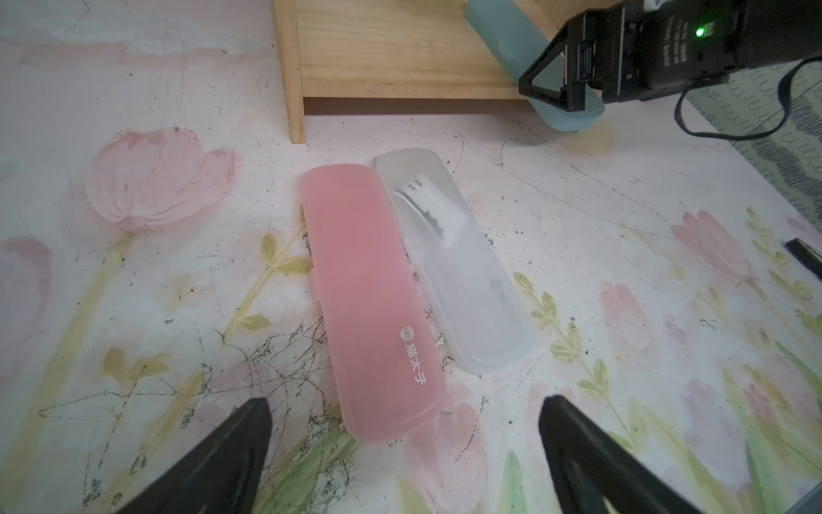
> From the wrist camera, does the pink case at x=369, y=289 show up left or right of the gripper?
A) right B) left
B
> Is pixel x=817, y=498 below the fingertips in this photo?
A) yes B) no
A
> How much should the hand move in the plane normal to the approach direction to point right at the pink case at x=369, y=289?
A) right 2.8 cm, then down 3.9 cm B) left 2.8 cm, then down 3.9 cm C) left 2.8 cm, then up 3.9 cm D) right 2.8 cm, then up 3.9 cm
B
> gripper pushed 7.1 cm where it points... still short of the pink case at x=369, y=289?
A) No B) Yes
B
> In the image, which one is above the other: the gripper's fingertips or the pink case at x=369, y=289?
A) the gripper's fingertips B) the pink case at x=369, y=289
B
